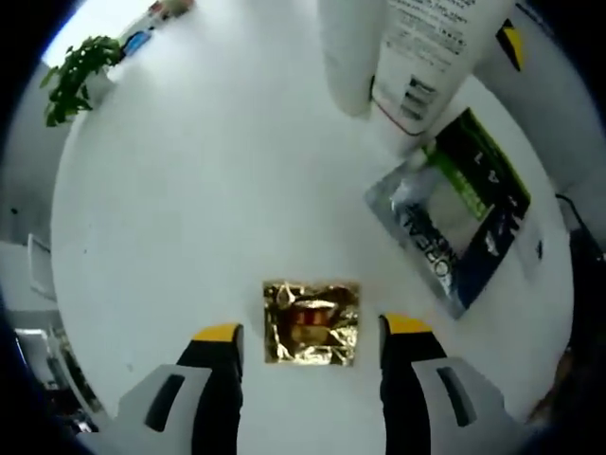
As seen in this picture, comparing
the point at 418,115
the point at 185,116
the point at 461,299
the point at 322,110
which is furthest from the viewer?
the point at 185,116

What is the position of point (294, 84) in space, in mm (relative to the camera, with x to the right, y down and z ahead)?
(-12, -133, 155)

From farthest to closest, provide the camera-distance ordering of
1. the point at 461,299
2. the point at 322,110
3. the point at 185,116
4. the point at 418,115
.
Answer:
1. the point at 185,116
2. the point at 322,110
3. the point at 461,299
4. the point at 418,115

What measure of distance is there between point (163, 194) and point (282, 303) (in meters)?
0.15

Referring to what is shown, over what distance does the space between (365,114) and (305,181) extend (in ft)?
0.25

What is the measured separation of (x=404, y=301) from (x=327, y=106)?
0.16m

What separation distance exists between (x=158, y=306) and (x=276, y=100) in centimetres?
22.2

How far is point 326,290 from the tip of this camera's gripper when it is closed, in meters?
0.02

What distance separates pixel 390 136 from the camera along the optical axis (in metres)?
0.12

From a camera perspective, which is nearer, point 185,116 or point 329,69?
point 329,69

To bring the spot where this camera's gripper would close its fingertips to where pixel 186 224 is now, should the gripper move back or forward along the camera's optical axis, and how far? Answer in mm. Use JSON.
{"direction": "forward", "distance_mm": 24}

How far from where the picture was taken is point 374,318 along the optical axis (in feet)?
0.39

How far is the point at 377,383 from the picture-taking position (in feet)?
0.36

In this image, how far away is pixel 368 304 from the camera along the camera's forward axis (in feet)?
0.40

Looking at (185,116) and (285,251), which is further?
(185,116)

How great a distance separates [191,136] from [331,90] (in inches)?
5.50

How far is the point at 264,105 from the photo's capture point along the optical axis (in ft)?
0.51

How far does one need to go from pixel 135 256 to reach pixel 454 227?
29.2cm

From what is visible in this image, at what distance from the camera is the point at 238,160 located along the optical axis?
0.15m

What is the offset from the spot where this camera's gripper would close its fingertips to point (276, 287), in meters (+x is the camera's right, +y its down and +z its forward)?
(-0.018, -0.009, 0.006)

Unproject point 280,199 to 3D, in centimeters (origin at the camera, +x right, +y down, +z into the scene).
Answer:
(-1.9, -1.9, 13.9)

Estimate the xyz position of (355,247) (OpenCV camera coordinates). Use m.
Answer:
(0.031, 0.014, 0.128)

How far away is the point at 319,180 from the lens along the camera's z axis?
13.7 centimetres

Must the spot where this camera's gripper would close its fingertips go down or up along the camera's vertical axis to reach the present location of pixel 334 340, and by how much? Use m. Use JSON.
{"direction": "down", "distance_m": 0.027}

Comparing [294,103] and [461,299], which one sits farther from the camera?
[294,103]

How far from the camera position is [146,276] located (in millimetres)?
148

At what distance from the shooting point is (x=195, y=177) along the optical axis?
0.15 meters
